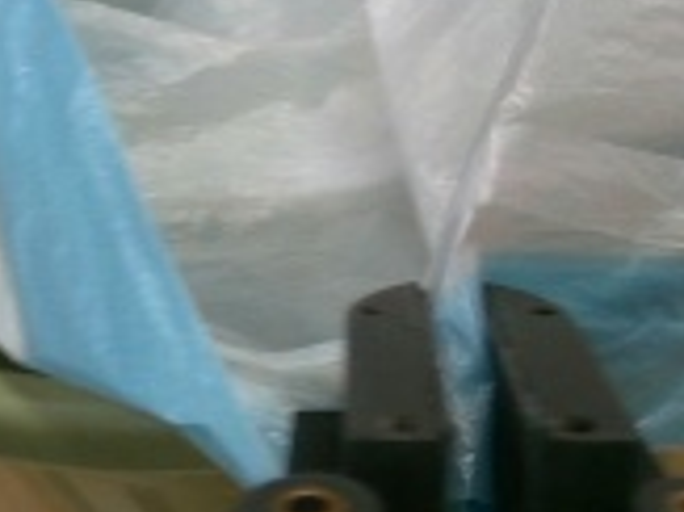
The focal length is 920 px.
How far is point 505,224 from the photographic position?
104 mm

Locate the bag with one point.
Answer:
(493, 77)

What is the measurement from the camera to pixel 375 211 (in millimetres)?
118

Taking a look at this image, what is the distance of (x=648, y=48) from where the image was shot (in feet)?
0.400

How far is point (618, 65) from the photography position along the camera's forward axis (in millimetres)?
120

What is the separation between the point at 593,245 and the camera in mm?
106

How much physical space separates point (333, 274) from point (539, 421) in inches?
1.96

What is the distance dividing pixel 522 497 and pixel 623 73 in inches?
2.61

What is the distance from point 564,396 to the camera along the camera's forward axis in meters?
0.078

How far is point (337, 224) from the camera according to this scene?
119 mm

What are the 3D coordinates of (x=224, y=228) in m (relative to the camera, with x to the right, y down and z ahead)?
(-0.015, -0.003, 0.121)

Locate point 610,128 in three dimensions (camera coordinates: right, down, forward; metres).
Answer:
(0.034, -0.016, 0.115)

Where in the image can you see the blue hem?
(459, 438)

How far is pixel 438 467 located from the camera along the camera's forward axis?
0.240 ft
